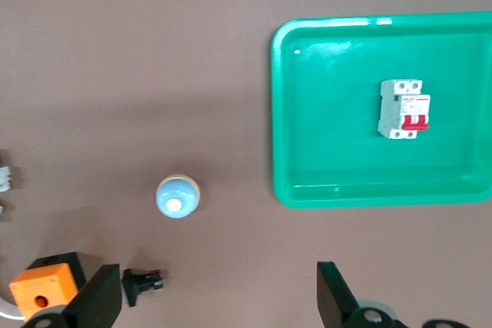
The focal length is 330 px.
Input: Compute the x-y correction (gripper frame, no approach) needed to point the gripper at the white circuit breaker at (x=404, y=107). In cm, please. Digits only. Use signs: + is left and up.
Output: [-21.9, 8.0]
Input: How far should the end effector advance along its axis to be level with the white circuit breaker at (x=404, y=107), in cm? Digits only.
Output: 26.2
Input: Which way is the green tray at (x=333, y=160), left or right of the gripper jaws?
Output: right
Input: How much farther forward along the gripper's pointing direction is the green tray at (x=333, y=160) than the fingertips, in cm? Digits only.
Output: 33.8
